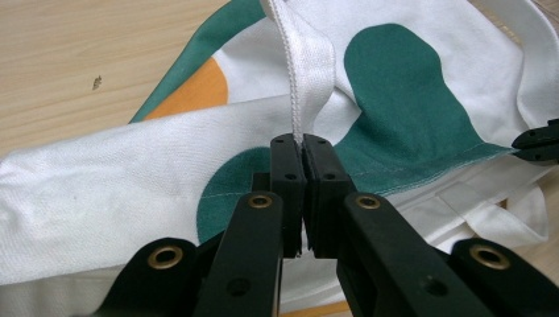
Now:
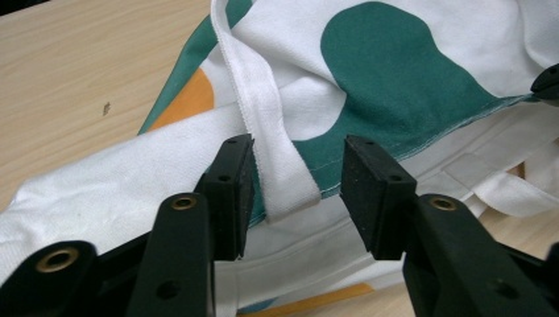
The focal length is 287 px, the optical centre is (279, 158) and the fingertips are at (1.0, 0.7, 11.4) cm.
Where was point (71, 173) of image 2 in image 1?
[69, 150]
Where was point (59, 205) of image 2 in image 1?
[52, 184]
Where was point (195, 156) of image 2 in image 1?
[211, 150]
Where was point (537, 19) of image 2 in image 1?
[534, 74]
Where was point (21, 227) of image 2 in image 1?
[6, 205]
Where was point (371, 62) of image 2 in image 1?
[386, 84]
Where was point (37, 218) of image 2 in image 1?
[24, 196]
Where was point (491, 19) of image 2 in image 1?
[494, 61]
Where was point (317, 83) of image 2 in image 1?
[337, 96]
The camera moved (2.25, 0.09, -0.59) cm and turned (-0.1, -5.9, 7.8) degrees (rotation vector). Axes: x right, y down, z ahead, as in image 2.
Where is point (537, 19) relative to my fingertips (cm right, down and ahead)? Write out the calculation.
Match in image 1: (534, 74)
Lens distortion: small
Corrected for the turn = (534, 74) rotated by (0.1, 5.9, -7.8) degrees = (577, 25)
Parallax in x = 577 - 537 = 40 px
Pixels from centre = 577 - 279 = 298 px
Depth = (focal length * move right - pixels from centre * move ahead) / parallax = (287 * 2.25 - 298 * (-0.59)) / 40 = (645.75 - (-175.82)) / 40 = 821.57 / 40 = 20.5 cm
Right of the camera = (x - centre x) * depth / focal length = (537 - 279) * 20.5 / 287 = 18.4 cm
Down from the camera = (y - centre y) * depth / focal length = (19 - 158) * 20.5 / 287 = -9.9 cm
Offset = (right, down, depth) - fingertips = (18.4, -9.9, 20.5) - (1.0, 0.7, 11.4) = (17.4, -10.6, 9.1) cm
If I closed now, would that point be between the fingertips? no
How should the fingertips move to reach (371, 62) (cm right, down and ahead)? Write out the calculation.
Match in image 1: (386, 84)
Lens distortion: small
Corrected for the turn = (386, 84) rotated by (0.1, 5.9, -7.8) degrees = (409, 64)
Parallax in x = 409 - 371 = 38 px
Pixels from centre = 409 - 279 = 130 px
Depth = (focal length * move right - pixels from centre * move ahead) / parallax = (287 * 2.25 - 130 * (-0.59)) / 38 = (645.75 - (-76.7)) / 38 = 722.45 / 38 = 19.0 cm
Right of the camera = (x - centre x) * depth / focal length = (371 - 279) * 19.0 / 287 = 6.1 cm
Down from the camera = (y - centre y) * depth / focal length = (62 - 158) * 19.0 / 287 = -6.4 cm
Offset = (right, down, depth) - fingertips = (6.1, -6.4, 19.0) - (1.0, 0.7, 11.4) = (5.1, -7.1, 7.6) cm
If I closed now, would that point be between the fingertips? no
